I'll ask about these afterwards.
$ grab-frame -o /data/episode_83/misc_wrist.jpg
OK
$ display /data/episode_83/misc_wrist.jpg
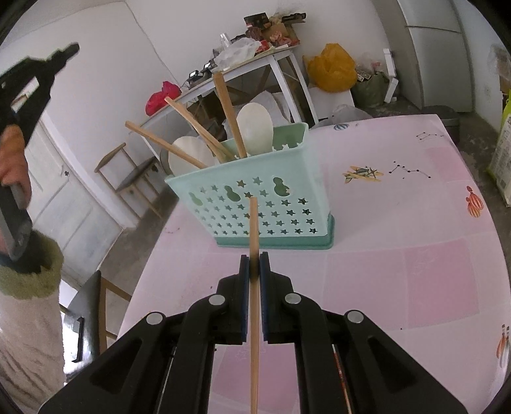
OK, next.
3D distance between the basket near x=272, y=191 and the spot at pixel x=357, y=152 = 253 mm
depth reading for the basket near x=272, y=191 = 202 mm
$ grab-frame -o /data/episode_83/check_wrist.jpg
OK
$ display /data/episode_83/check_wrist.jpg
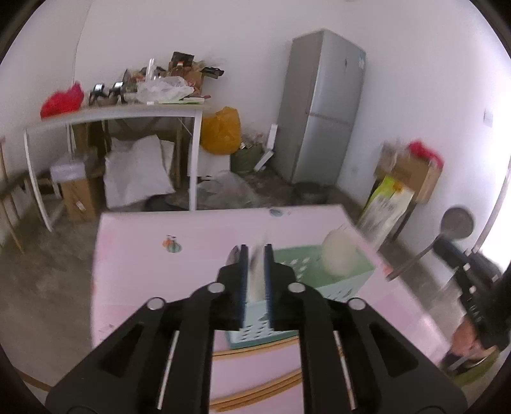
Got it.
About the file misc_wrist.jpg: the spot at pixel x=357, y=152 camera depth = 351 mm
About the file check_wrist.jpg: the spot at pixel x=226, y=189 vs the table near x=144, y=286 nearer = the table near x=144, y=286
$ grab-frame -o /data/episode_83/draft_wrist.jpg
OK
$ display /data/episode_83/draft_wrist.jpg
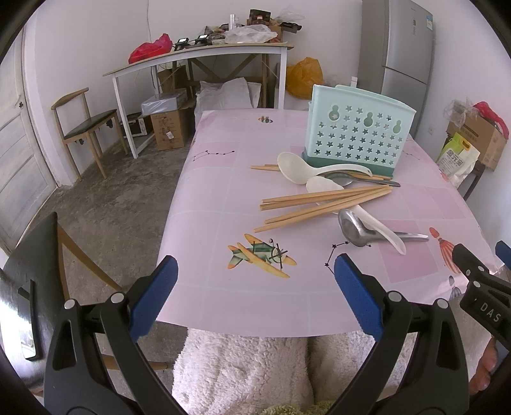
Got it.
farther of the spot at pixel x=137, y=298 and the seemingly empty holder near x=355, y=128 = the seemingly empty holder near x=355, y=128
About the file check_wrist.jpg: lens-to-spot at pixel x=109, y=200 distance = 1101 mm
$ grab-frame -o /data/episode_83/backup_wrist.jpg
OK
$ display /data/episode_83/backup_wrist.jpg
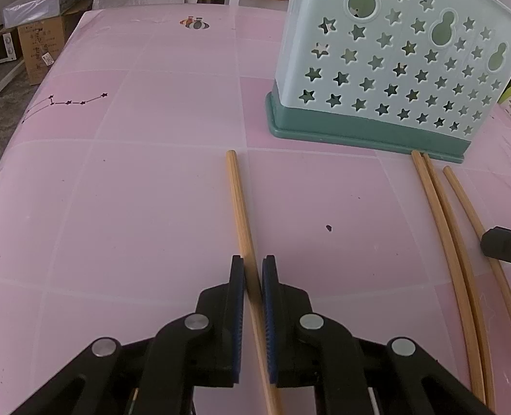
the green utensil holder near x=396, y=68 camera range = 159 mm
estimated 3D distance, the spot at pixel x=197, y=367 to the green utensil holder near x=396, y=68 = 190 mm
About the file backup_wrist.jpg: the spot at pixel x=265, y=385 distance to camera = 104 mm
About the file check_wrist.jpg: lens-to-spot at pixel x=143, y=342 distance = 45 mm
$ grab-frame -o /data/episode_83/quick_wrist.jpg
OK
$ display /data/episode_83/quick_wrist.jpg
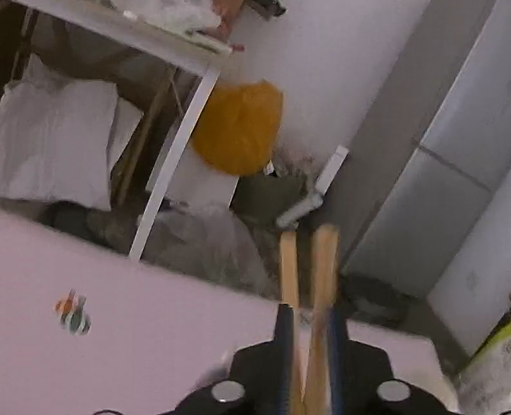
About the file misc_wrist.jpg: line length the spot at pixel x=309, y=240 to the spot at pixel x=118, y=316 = 1458 mm
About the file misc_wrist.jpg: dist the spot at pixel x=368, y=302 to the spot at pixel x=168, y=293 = 298 mm
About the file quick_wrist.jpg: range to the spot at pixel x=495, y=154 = 1721 mm
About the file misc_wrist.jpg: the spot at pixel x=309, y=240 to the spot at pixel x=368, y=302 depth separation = 74 mm
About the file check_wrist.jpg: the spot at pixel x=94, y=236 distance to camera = 875 mm
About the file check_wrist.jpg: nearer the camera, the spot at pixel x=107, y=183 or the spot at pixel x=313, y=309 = the spot at pixel x=313, y=309
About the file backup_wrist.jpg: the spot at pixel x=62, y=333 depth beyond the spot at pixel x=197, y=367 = 35 mm
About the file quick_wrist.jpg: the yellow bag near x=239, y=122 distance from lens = 1629 mm
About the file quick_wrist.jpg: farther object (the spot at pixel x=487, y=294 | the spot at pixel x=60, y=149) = the spot at pixel x=487, y=294
